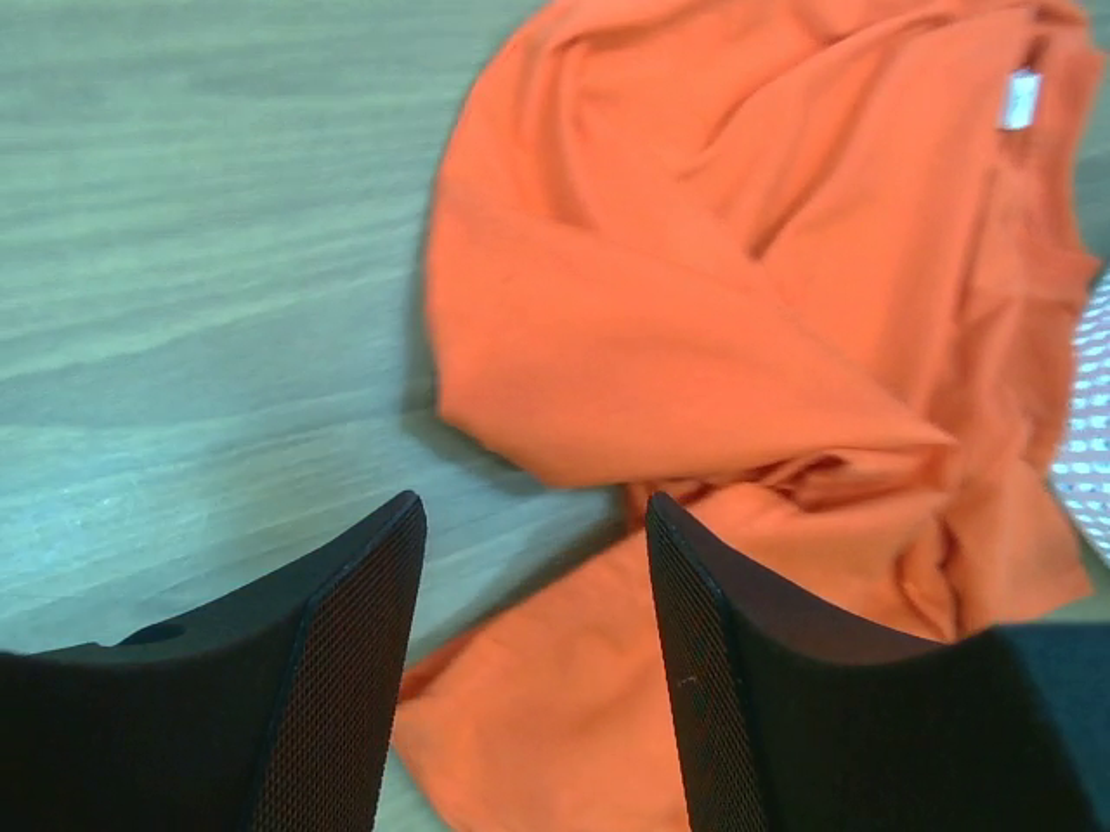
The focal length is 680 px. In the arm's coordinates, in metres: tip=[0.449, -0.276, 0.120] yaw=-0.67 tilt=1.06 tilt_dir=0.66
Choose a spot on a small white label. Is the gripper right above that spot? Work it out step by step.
Small white label: at (1024, 91)
Going straight down, the gripper lands at: (429, 502)
Offset right in the picture ≈ 0.308 m
Offset up in the picture ≈ 0.217 m
Picture right, in the arm's axes = (cos(yaw), sin(yaw)) = (cos(-0.67), sin(-0.67)) = (0.784, -0.621)
Picture up, in the arm's axes = (-sin(yaw), cos(yaw)) = (0.621, 0.784)
Move = offset right · picture right + offset up · picture up = 0.308 · (0.784, -0.621) + 0.217 · (0.621, 0.784) = (0.376, -0.021) m
New position = tip + move = (0.449, -0.276) + (0.376, -0.021) = (0.825, -0.297) m
Distance to move = √(0.376² + (-0.021)²) = 0.377 m
Lined up (within 0.02 m)? 0.377 ≥ 0.02, so no
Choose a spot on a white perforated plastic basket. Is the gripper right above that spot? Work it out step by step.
White perforated plastic basket: at (1081, 468)
Going straight down, the gripper lands at: (429, 502)
Offset right in the picture ≈ 0.330 m
Offset up in the picture ≈ 0.015 m
Picture right, in the arm's axes = (cos(yaw), sin(yaw)) = (cos(-0.67), sin(-0.67)) = (0.784, -0.621)
Picture up, in the arm's axes = (-sin(yaw), cos(yaw)) = (0.621, 0.784)
Move = offset right · picture right + offset up · picture up = 0.330 · (0.784, -0.621) + 0.015 · (0.621, 0.784) = (0.268, -0.193) m
New position = tip + move = (0.449, -0.276) + (0.268, -0.193) = (0.717, -0.469) m
Distance to move = √(0.268² + (-0.193)²) = 0.330 m
Lined up (within 0.02 m)? 0.330 ≥ 0.02, so no
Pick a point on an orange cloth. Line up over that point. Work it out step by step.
Orange cloth: at (753, 269)
Going straight down, the gripper lands at: (429, 502)
Offset right in the picture ≈ 0.131 m
Offset up in the picture ≈ 0.097 m
Picture right, in the arm's axes = (cos(yaw), sin(yaw)) = (cos(-0.67), sin(-0.67)) = (0.784, -0.621)
Picture up, in the arm's axes = (-sin(yaw), cos(yaw)) = (0.621, 0.784)
Move = offset right · picture right + offset up · picture up = 0.131 · (0.784, -0.621) + 0.097 · (0.621, 0.784) = (0.163, -0.005) m
New position = tip + move = (0.449, -0.276) + (0.163, -0.005) = (0.612, -0.281) m
Distance to move = √(0.163² + (-0.005)²) = 0.163 m
Lined up before the move (within 0.02 m)? 0.163 ≥ 0.02, so no
